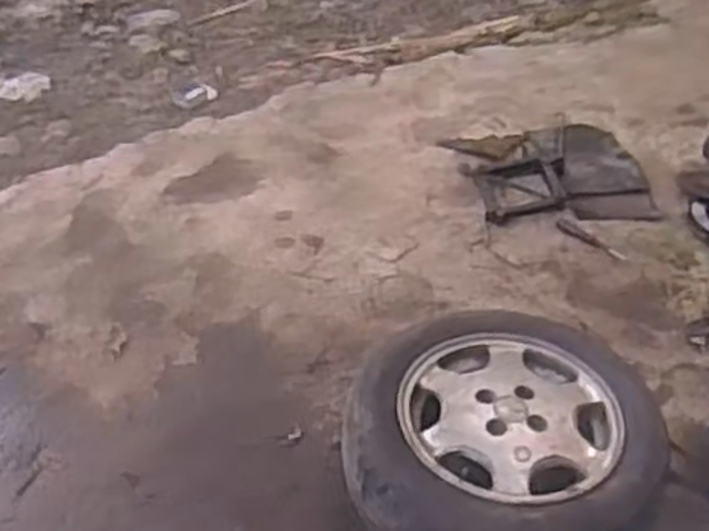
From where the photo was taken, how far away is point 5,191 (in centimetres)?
232.9

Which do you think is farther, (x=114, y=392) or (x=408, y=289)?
(x=408, y=289)

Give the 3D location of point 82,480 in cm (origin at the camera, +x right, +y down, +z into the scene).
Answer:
(-47.9, 37.9, 170.9)

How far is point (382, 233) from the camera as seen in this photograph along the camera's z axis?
2.261 metres

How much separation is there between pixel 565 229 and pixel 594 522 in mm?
928

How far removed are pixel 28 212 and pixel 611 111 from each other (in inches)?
61.74

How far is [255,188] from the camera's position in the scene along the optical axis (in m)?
2.384

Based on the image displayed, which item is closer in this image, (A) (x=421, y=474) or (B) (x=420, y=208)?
(A) (x=421, y=474)

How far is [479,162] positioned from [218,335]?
2.789ft

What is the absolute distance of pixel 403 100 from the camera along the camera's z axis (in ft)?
8.824

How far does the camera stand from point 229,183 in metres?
2.393

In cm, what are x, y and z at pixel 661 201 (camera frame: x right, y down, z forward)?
(74.4, -15.3, 238.6)

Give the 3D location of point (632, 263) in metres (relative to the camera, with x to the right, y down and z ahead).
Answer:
(0.623, -0.002, 2.199)

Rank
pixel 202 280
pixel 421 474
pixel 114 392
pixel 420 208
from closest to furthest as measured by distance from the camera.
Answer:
pixel 421 474 < pixel 114 392 < pixel 202 280 < pixel 420 208

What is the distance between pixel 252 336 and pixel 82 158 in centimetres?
76.6

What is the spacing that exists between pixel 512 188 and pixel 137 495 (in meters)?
1.190

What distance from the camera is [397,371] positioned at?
1.719 meters

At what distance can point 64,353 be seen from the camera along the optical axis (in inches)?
75.67

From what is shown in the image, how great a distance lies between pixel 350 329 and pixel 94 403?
529mm

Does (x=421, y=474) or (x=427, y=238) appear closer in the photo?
(x=421, y=474)

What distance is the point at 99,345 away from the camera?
195.4 cm

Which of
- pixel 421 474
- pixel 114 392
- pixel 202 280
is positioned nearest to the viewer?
pixel 421 474

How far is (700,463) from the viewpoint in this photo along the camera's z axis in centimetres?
178.1
